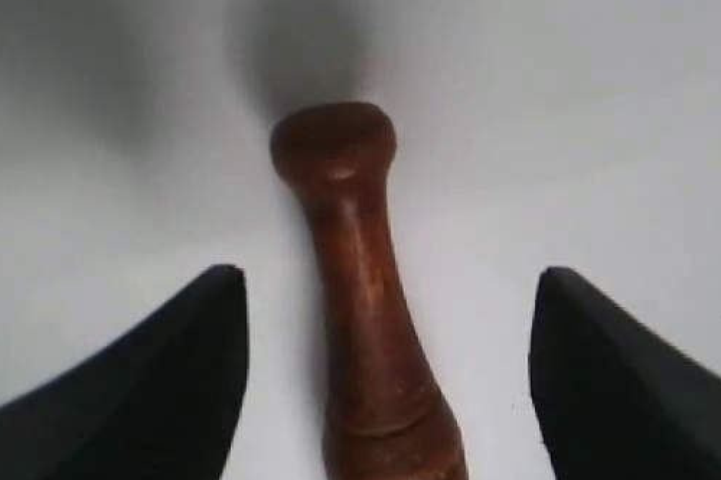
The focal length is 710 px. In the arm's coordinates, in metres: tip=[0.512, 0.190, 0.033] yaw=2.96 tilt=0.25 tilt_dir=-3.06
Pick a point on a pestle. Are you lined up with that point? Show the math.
Pestle: pixel (371, 343)
Going straight down, the gripper lands at: (361, 293)
Offset right in the image ≈ 0.002 m
Offset up in the image ≈ -0.010 m
Image right, in the arm's axes = (cos(yaw), sin(yaw)) = (cos(2.96), sin(2.96)) = (-0.984, 0.181)
Image up, in the arm's axes = (-sin(yaw), cos(yaw)) = (-0.181, -0.984)
Move = offset right * image right + offset up * image up = 0.002 * (-0.984, 0.181) + (-0.010) * (-0.181, -0.984) = (0.000, 0.010) m
Target = tip + move = (0.512, 0.190) + (0.000, 0.010) = (0.512, 0.200) m
Length of the move = sqrt(0.000^2 + 0.010^2) = 0.010 m
Lined up (within 0.02 m)? 0.010 < 0.02, so yes
